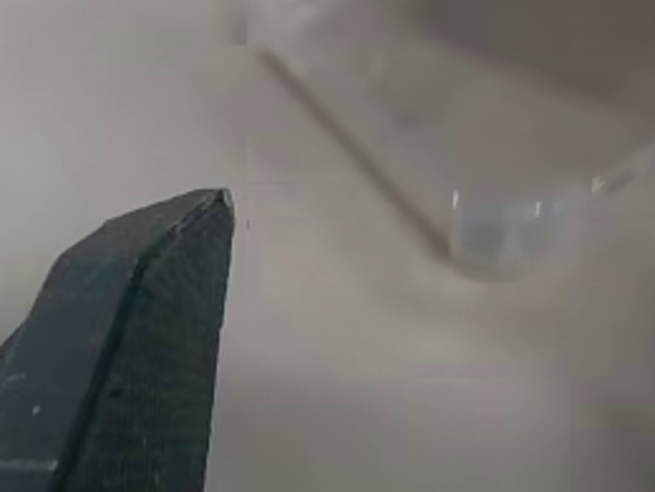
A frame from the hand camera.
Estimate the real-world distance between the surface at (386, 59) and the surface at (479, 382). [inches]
2.1

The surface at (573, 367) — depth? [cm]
10.9

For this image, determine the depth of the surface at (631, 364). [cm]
10.8

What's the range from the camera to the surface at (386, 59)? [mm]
139

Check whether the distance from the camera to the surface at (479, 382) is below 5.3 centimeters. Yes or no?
no

